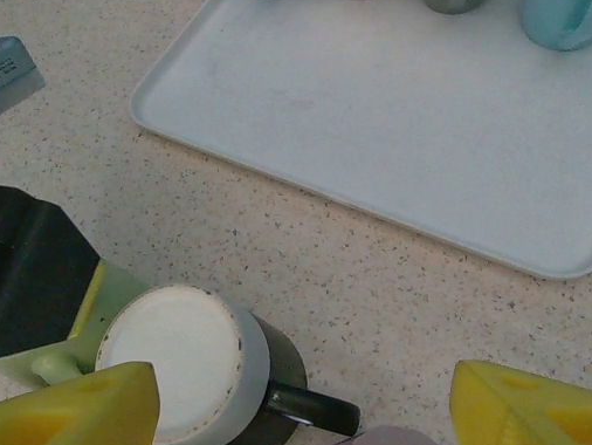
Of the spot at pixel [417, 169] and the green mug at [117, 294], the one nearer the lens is the green mug at [117, 294].
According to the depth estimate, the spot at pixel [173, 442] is 7.1in from the camera.
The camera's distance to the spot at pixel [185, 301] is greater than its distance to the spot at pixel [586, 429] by 5.3in.
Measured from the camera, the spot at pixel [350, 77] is 14.9in away.
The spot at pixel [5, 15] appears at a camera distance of 20.1in.
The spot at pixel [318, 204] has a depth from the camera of 13.1in.
